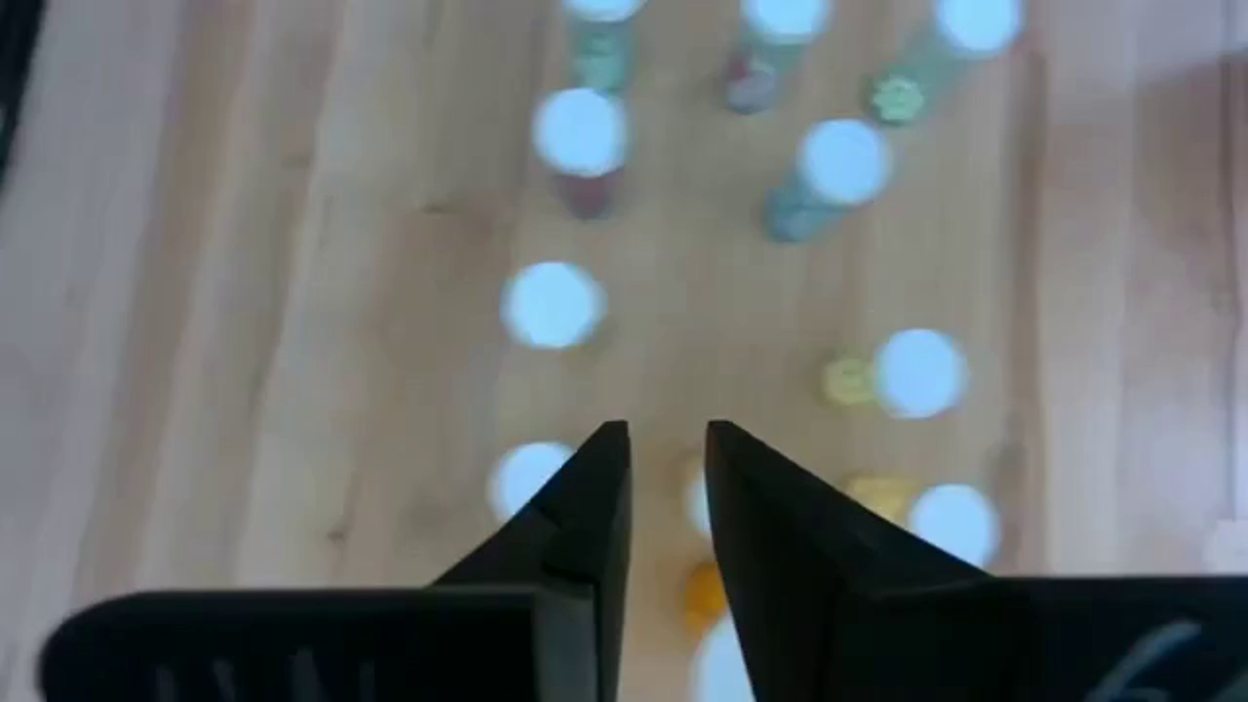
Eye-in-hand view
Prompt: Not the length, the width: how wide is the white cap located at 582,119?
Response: Roughly 29 millimetres

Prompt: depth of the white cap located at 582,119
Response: Roughly 194 millimetres

